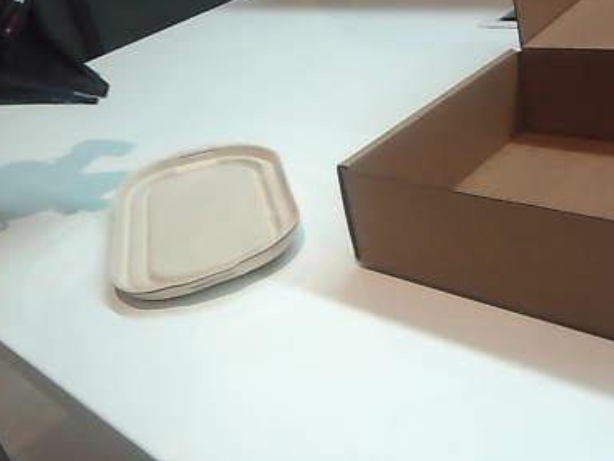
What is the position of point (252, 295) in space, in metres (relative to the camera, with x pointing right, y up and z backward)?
(-0.031, -0.037, -0.413)

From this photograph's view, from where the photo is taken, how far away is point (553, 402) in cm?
29.6

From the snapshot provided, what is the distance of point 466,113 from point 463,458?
23.5 cm

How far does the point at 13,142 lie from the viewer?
0.765 meters

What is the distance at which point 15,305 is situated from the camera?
1.524 ft

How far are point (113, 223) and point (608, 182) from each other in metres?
0.328

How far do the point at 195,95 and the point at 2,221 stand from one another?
253mm

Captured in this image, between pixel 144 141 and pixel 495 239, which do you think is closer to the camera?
pixel 495 239

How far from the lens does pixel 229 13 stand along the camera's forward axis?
1063mm

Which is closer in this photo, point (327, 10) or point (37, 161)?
point (37, 161)

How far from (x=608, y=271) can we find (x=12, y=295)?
36.3cm

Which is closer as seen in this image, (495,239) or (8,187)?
(495,239)

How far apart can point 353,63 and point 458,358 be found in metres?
0.458

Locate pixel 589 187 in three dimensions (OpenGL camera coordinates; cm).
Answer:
(16.3, 2.5, -42.7)

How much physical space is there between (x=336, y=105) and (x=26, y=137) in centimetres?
34.0

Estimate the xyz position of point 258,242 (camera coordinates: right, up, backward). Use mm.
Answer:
(-30, -7, -449)

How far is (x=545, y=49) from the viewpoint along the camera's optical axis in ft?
1.500

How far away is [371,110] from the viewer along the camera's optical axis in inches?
24.13

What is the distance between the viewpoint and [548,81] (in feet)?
1.535

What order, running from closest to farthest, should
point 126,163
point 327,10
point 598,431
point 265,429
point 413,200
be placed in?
point 598,431
point 265,429
point 413,200
point 126,163
point 327,10

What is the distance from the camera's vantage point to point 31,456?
140.3 centimetres

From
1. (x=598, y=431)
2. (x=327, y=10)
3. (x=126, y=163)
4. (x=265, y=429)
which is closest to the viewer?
(x=598, y=431)

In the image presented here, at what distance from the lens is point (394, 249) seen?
15.07 inches
